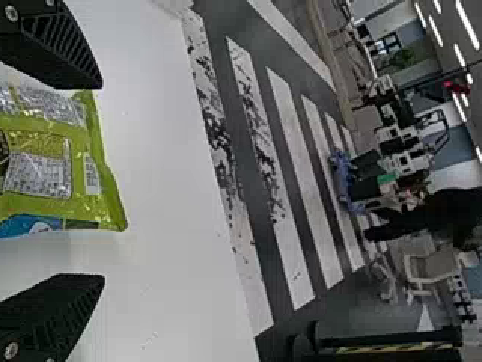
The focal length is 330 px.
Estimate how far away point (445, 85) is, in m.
5.395
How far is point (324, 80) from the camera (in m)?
5.762
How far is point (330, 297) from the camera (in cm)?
287.8
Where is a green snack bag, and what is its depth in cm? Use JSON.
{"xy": [33, 184], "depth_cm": 26.7}
